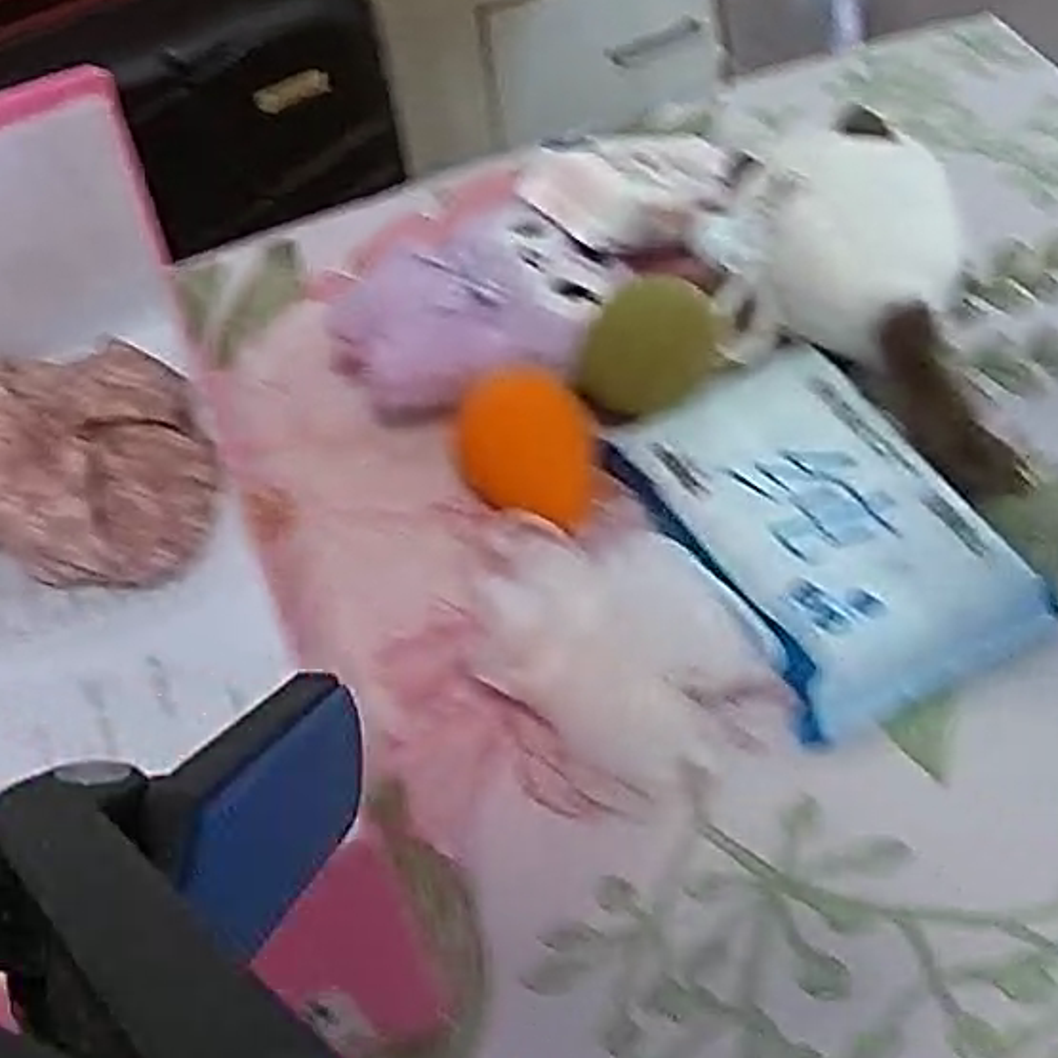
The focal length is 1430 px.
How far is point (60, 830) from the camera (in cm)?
8.7
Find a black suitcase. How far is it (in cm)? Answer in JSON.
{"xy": [243, 54], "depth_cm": 89.4}
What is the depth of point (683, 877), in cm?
34.5
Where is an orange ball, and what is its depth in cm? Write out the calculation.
Position in the image: (529, 441)
Opposite edges: (458, 416), (599, 467)
Size in pixels = √((599 − 458)² + (467 − 416)²) = 150 px
Actual size ≈ 4.4 cm
Distance = focal length × actual size ÷ size in pixels = 1430 × 4.4 ÷ 150 = 41.9 cm
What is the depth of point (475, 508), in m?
0.43
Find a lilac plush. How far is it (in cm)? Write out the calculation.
Position in the image: (508, 296)
Opposite edges: (345, 367), (608, 263)
Size in pixels = √((608 − 345)² + (367 − 263)²) = 283 px
Actual size ≈ 9.1 cm
Distance = focal length × actual size ÷ size in pixels = 1430 × 9.1 ÷ 283 = 46.0 cm
